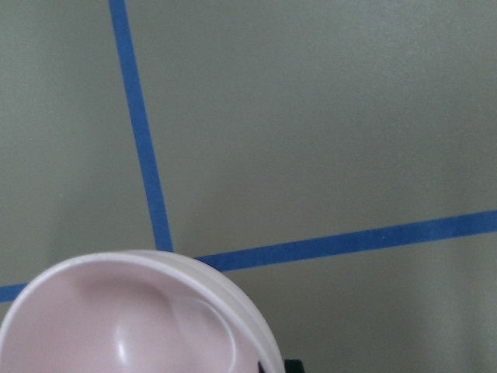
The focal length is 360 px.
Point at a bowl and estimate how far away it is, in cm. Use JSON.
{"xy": [140, 311], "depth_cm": 18.8}
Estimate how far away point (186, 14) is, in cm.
20.0
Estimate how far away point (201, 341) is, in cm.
18.8
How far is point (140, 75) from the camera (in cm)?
20.7
